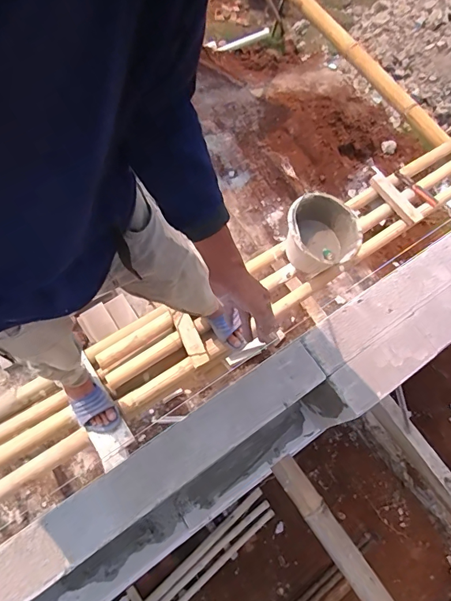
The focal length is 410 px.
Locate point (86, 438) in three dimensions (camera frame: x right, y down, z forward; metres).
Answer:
(-0.464, 0.461, 1.382)

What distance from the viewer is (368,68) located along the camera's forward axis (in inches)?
78.72

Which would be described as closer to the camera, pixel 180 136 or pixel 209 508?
pixel 180 136

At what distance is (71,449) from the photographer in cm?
134.1

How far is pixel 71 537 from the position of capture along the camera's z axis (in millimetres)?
534

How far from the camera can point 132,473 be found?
573mm

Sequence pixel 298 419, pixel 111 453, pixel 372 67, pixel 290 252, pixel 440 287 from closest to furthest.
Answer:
pixel 440 287 → pixel 298 419 → pixel 111 453 → pixel 290 252 → pixel 372 67

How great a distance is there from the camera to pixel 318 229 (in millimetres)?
1609

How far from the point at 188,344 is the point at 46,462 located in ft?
1.893

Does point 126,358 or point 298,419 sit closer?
point 298,419

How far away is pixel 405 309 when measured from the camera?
2.278 ft

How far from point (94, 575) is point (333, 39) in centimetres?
252.9

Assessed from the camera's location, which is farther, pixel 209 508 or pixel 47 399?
pixel 47 399

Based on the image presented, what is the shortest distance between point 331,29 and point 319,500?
7.444 ft

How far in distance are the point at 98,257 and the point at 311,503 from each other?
1.206 m

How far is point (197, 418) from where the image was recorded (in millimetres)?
605

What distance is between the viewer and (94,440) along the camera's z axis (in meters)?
1.339

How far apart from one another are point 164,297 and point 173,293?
0.023 meters

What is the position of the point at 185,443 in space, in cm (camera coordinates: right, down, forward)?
(-5.7, 20.4, 59.2)

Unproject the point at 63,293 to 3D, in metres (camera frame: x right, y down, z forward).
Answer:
(-0.206, -0.008, 0.527)

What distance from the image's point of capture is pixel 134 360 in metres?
1.417

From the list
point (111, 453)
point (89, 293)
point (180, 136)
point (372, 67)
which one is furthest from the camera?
point (372, 67)

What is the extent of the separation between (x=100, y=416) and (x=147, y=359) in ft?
0.772
